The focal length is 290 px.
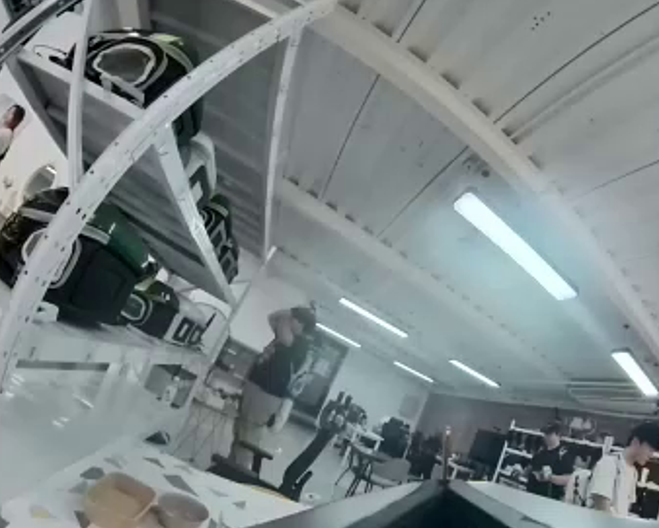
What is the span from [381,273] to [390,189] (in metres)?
1.625

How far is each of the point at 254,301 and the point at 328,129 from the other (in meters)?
4.044

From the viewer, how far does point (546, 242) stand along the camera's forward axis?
1.976 meters

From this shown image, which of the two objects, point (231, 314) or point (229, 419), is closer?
point (231, 314)

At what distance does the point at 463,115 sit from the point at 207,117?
126.0 centimetres

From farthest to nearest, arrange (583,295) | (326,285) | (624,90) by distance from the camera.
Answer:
1. (326,285)
2. (583,295)
3. (624,90)

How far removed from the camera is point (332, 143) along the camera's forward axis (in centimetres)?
258.4

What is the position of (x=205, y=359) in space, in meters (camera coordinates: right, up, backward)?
(-0.893, -0.625, -2.070)

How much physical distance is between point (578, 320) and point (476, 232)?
1602 mm

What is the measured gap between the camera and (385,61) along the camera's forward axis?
1.521m

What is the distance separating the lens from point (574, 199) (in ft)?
5.061

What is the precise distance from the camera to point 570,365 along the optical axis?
3.101 meters

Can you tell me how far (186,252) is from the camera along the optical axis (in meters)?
1.430

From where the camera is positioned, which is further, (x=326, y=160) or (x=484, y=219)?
(x=326, y=160)

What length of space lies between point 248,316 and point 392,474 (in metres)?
3.893

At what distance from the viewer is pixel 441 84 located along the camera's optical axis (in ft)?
5.087

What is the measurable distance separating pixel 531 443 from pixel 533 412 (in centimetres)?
56.7

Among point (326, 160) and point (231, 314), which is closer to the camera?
point (231, 314)

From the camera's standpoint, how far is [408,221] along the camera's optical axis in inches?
112.38

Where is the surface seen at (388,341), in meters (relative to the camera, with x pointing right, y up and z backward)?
(0.968, -1.316, -4.852)

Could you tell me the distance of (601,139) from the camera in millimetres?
1170

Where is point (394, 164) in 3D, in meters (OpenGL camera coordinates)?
(0.487, 0.815, -2.375)

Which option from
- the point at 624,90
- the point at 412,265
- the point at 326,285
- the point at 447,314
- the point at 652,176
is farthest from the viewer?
the point at 326,285
